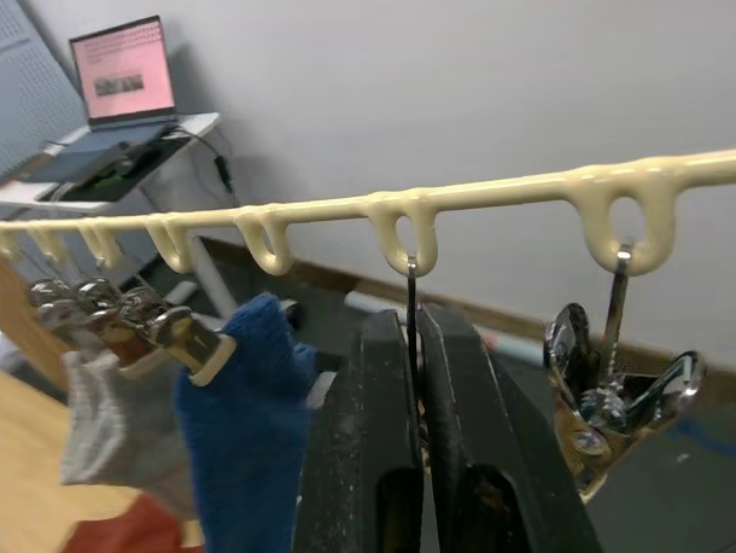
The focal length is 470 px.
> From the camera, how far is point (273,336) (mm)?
approximately 194 mm
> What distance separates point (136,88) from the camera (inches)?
approximately 45.2 in
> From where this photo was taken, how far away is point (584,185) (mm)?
approximately 83 mm
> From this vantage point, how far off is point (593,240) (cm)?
approximately 8.8 cm
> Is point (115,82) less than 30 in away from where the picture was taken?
no
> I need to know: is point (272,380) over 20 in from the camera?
no
